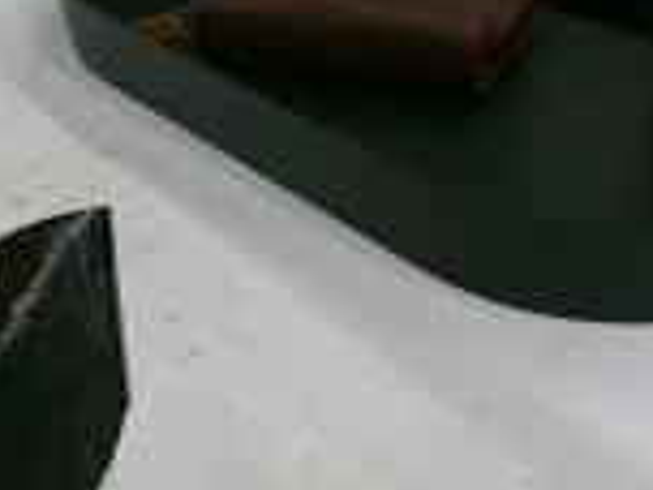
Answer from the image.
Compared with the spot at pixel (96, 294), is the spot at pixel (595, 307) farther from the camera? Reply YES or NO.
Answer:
YES
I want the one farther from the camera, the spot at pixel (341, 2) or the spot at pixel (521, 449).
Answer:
the spot at pixel (341, 2)
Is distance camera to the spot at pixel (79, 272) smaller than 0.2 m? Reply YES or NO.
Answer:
YES
